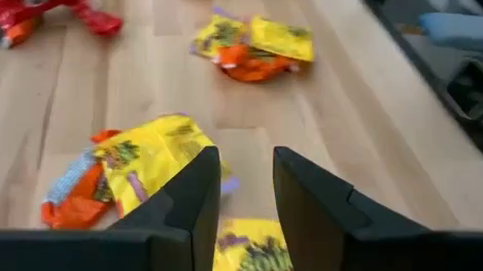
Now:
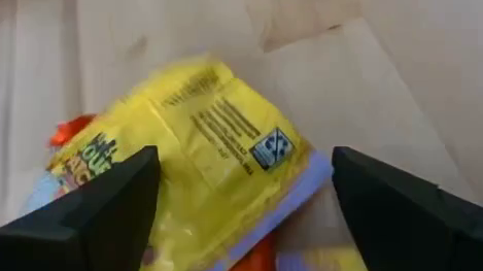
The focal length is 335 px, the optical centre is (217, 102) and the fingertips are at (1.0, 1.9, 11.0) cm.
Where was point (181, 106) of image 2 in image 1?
[174, 138]
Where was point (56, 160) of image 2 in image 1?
[98, 148]
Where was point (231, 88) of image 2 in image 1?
[199, 137]
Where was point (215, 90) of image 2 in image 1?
[191, 135]
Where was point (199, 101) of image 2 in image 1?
[182, 138]
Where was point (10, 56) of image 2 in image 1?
[55, 82]
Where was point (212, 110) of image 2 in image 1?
[189, 144]
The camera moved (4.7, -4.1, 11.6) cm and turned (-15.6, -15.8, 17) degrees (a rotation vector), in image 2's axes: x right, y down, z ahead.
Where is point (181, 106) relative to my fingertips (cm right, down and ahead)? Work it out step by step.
Match in image 1: (174, 138)
Lens distortion: small
With the camera's turn undone = (174, 138) rotated by (15.6, 15.8, -17) degrees = (265, 44)
Parallax in x = 265 − 181 = 84 px
Pixels from centre = 265 − 217 = 48 px
Depth = (focal length × move right − pixels from centre × move ahead) / parallax = (335 × 4.7 − 48 × 11.6) / 84 = (1574.5 − 556.8) / 84 = 1017.7 / 84 = 12.1 cm
Right of the camera = (x − centre x) × depth / focal length = (181 − 217) × 12.1 / 335 = -1.3 cm
Down from the camera = (y − centre y) × depth / focal length = (106 − 102) × 12.1 / 335 = 0.1 cm
From the fingertips = (right, down, depth) − fingertips = (-1.3, 0.1, 12.1) − (1.0, 1.9, 11.0) = (-2.3, -1.8, 1.1) cm
Between the fingers? no
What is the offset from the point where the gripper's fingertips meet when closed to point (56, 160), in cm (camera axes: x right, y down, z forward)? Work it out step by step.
Match in image 1: (98, 148)
Lens distortion: small
With the camera's turn undone = (98, 148) rotated by (15.6, 15.8, -17) degrees = (199, 75)
Parallax in x = 199 − 56 = 143 px
Pixels from centre = 199 − 217 = -18 px
Depth = (focal length × move right − pixels from centre × move ahead) / parallax = (335 × 4.7 − (-18) × 11.6) / 143 = (1574.5 − (-208.8)) / 143 = 1783.3 / 143 = 12.5 cm
Right of the camera = (x − centre x) × depth / focal length = (56 − 217) × 12.5 / 335 = -6.0 cm
Down from the camera = (y − centre y) × depth / focal length = (160 − 102) × 12.5 / 335 = 2.2 cm
From the fingertips = (right, down, depth) − fingertips = (-6.0, 2.2, 12.5) − (1.0, 1.9, 11.0) = (-7.0, 0.3, 1.5) cm
Between the fingers? no
